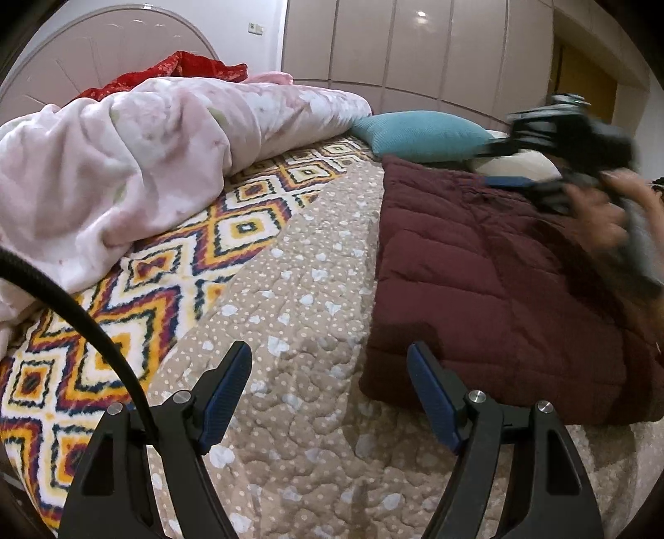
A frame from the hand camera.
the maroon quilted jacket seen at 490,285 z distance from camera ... 16 centimeters
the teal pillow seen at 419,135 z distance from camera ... 58 centimeters
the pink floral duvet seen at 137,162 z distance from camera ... 25 centimeters
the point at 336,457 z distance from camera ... 14 centimeters
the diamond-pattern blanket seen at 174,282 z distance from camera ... 24 centimeters
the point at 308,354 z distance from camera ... 19 centimeters
